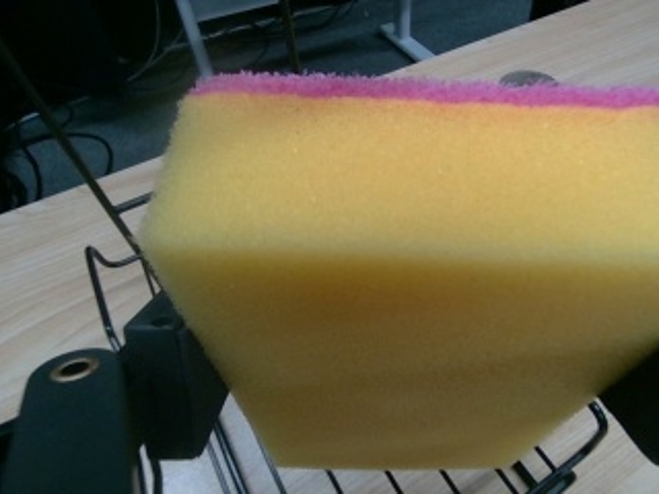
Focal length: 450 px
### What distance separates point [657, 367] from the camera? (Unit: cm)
6.6

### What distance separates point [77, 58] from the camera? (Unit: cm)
139.1

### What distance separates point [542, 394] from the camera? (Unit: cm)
7.3

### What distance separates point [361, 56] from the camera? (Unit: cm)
172.1

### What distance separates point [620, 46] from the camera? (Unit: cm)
39.0

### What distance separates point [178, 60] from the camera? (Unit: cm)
180.8

